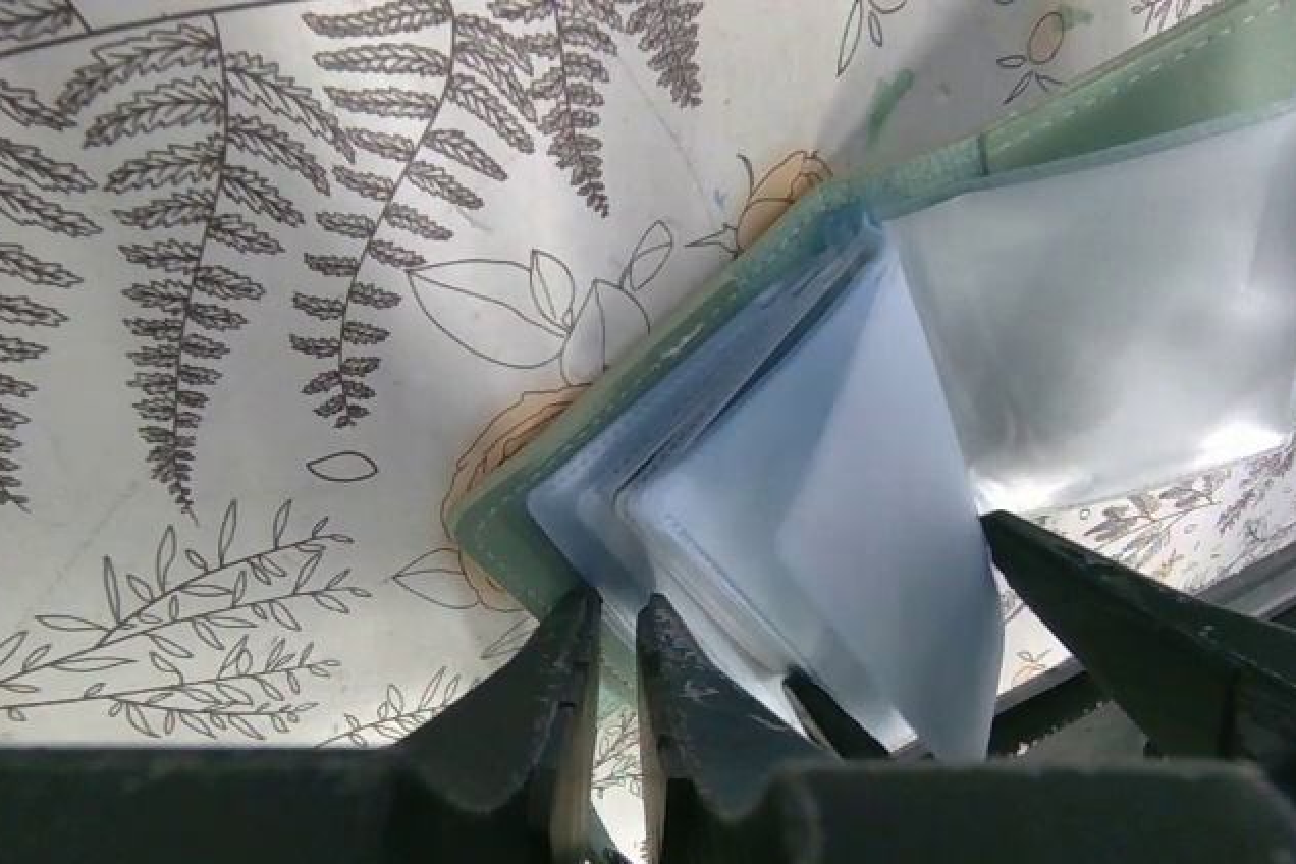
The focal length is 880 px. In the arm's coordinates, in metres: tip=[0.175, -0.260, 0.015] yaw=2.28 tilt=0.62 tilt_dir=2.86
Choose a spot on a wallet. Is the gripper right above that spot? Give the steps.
Wallet: at (1266, 51)
Where the gripper would land: (613, 608)
Error right in the image ≈ 0.104 m
Error up in the image ≈ 0.083 m
Image right, in the arm's axes = (cos(yaw), sin(yaw)) = (cos(2.28), sin(2.28)) = (-0.651, 0.759)
Image up, in the arm's axes = (-sin(yaw), cos(yaw)) = (-0.759, -0.651)
Move = error right × image right + error up × image up = 0.104 × (-0.651, 0.759) + 0.083 × (-0.759, -0.651) = (-0.131, 0.025) m
New position = tip + move = (0.175, -0.260) + (-0.131, 0.025) = (0.044, -0.235) m
Distance to move = √((-0.131)² + 0.025²) = 0.133 m
Lined up (within 0.02 m)? 0.133 ≥ 0.02, so no
